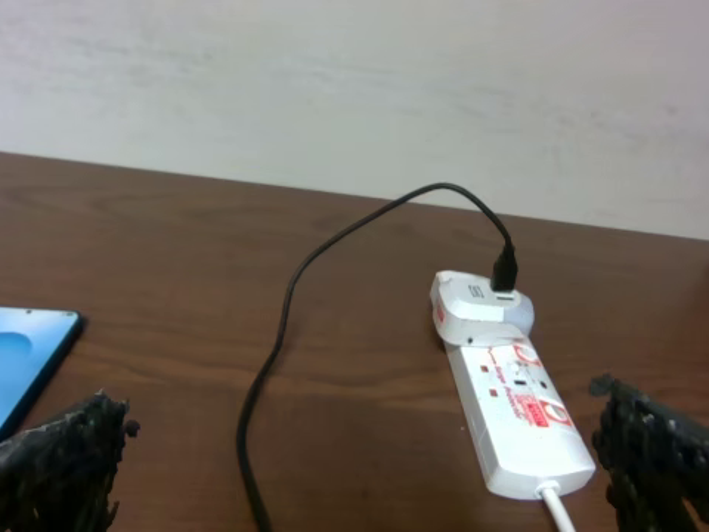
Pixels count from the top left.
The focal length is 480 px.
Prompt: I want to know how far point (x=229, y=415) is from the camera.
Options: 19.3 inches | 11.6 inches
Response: 11.6 inches

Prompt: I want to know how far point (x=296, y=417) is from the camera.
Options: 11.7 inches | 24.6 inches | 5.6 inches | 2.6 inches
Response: 11.7 inches

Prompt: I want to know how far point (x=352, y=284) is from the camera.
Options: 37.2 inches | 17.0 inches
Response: 17.0 inches

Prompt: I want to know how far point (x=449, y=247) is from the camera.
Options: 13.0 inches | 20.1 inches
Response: 20.1 inches

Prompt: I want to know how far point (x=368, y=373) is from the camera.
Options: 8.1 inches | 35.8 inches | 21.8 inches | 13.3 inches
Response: 13.3 inches

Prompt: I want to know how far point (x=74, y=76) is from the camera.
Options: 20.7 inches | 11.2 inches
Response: 20.7 inches

